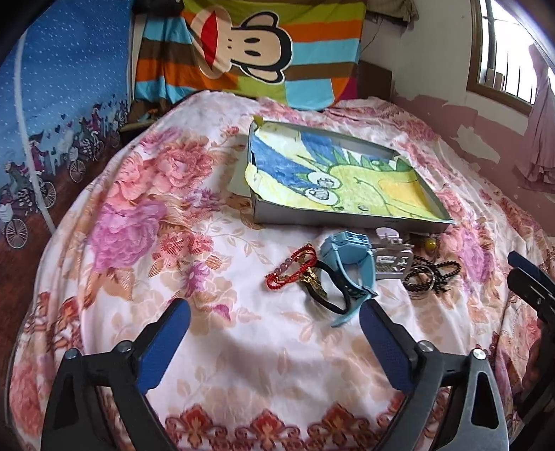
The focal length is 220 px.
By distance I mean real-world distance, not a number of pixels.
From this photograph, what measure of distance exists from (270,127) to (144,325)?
1.284 ft

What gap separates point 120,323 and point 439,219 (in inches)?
18.36

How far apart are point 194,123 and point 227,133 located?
0.324ft

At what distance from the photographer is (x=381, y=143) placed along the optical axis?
2.369 feet

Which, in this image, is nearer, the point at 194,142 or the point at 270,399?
the point at 270,399

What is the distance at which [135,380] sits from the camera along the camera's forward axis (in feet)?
0.14

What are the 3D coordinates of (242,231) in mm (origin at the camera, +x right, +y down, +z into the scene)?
(-38, 6, 237)

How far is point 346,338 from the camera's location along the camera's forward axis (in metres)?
0.16

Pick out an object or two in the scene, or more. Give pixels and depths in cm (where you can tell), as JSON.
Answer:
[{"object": "red bead bracelet", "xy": [290, 268]}, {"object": "peeling pink wall", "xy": [491, 136]}, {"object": "blue printed curtain", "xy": [55, 100]}, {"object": "grey tray", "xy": [335, 218], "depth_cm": 25.2}, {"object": "blue watch", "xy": [345, 256], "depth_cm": 22.2}, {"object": "striped monkey blanket", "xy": [250, 47]}]

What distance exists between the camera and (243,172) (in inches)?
12.68

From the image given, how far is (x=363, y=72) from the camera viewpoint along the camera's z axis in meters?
1.37

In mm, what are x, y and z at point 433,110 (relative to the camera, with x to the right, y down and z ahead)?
(1115, -847, 1102)

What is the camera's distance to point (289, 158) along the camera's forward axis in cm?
36.9

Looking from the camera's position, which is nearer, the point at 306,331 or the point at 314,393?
the point at 314,393

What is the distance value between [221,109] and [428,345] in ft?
1.87

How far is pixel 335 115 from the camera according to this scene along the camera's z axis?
1.08 metres

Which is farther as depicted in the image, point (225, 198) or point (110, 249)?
point (225, 198)

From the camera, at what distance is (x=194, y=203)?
27.2 cm
